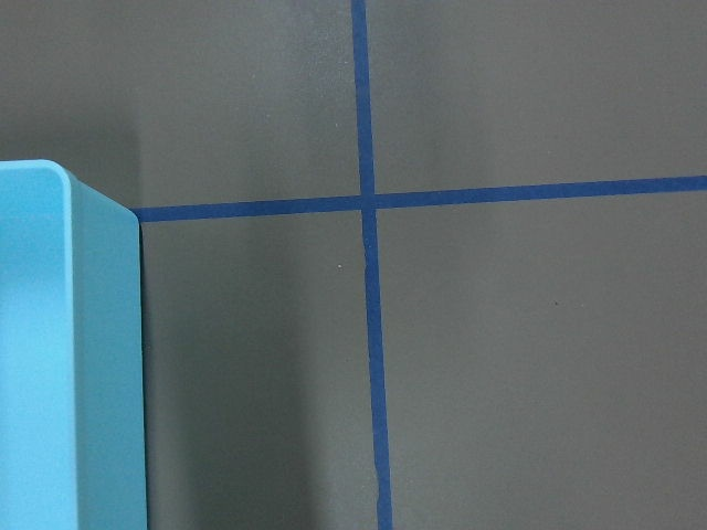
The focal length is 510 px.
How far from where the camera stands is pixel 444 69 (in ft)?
1.22

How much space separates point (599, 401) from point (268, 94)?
32.2 centimetres

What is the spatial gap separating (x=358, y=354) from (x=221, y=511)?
0.15m

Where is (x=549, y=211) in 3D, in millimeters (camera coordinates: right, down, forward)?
(140, -37, 365)

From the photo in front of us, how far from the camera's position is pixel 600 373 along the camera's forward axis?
35.8 cm

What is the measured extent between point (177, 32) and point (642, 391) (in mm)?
424

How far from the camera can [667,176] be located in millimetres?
364

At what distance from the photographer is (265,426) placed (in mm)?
361

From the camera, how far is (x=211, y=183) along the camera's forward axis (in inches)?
14.59

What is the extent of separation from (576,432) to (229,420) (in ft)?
0.80

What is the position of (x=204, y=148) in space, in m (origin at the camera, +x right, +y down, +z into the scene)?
(-0.109, -0.084, 0.372)

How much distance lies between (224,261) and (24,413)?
7.01 inches

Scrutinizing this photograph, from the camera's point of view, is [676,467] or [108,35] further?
[108,35]

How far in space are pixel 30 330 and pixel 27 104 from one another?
16.7 centimetres

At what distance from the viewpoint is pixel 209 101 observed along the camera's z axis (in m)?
0.37

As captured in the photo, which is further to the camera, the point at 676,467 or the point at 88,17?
the point at 88,17

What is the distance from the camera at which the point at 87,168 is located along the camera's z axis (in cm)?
37.3

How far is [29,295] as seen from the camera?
0.36m

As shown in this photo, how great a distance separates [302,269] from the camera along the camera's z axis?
14.41 inches

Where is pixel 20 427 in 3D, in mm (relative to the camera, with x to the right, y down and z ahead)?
(-237, 117, 361)
